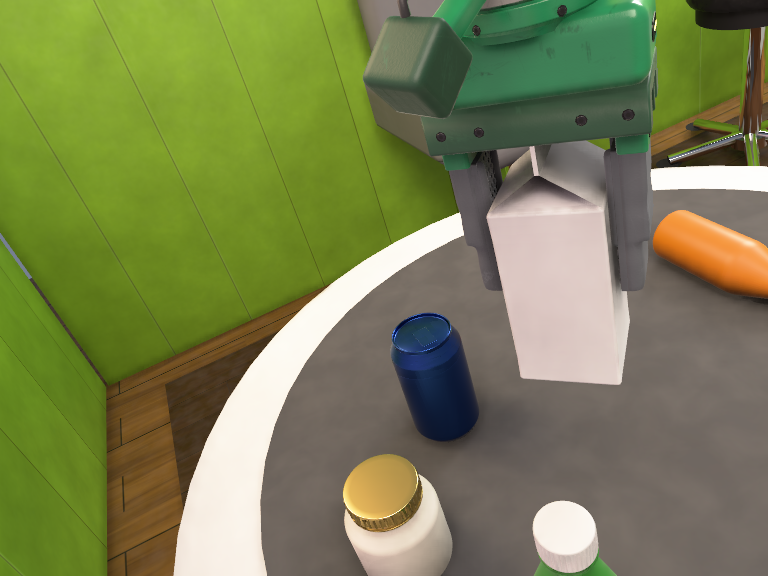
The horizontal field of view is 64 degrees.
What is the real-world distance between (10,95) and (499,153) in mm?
1363

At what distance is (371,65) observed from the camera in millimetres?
194

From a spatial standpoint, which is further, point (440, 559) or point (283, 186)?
point (283, 186)

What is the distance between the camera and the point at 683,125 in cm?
263.7

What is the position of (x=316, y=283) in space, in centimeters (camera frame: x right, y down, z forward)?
(-25.6, -1.7, 234.0)

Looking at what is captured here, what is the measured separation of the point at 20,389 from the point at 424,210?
146.4 centimetres

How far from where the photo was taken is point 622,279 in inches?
11.76

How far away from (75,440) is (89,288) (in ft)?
1.758

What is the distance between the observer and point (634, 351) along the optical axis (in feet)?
2.032

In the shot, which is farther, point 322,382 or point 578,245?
point 322,382

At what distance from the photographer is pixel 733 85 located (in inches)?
106.03

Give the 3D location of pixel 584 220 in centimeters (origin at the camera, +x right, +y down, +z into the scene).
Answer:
(9.0, -3.0, 27.6)

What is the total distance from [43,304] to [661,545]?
78.33 inches

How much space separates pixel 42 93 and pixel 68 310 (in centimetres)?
69.2

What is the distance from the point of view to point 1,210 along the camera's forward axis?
1829 millimetres

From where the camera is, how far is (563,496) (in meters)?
0.510

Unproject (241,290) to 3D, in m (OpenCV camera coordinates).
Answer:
(-0.516, 0.009, 2.236)

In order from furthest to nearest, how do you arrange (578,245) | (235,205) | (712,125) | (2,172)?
(712,125) > (235,205) > (2,172) > (578,245)

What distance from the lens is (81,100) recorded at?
1783mm

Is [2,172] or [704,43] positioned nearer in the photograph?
[2,172]

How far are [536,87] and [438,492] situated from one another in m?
0.397

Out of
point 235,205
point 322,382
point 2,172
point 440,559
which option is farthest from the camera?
point 235,205

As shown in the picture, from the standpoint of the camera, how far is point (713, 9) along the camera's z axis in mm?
1922
